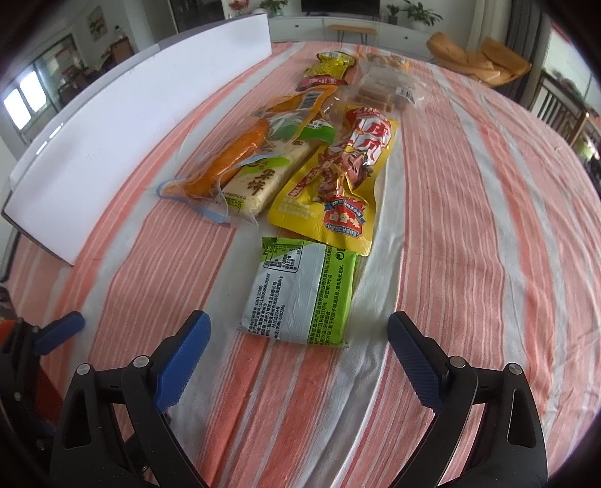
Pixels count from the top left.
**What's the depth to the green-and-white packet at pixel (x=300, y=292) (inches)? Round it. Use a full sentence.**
Measured from the camera, the green-and-white packet at pixel (x=300, y=292) is 4 in away.

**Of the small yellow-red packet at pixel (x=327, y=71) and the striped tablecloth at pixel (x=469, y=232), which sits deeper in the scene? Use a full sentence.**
As for the small yellow-red packet at pixel (x=327, y=71) and the striped tablecloth at pixel (x=469, y=232), the farther away is the small yellow-red packet.

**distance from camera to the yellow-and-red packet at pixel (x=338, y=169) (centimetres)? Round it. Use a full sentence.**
Measured from the camera, the yellow-and-red packet at pixel (x=338, y=169) is 14 cm away.

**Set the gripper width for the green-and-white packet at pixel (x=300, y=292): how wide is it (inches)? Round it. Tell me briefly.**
The green-and-white packet at pixel (x=300, y=292) is roughly 2 in across.

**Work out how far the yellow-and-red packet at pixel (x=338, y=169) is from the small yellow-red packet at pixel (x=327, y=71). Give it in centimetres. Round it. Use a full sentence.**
The distance separating the yellow-and-red packet at pixel (x=338, y=169) and the small yellow-red packet at pixel (x=327, y=71) is roughly 22 cm.

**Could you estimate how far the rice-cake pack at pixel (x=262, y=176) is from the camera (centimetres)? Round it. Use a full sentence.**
Seen from the camera, the rice-cake pack at pixel (x=262, y=176) lies at a depth of 15 cm.

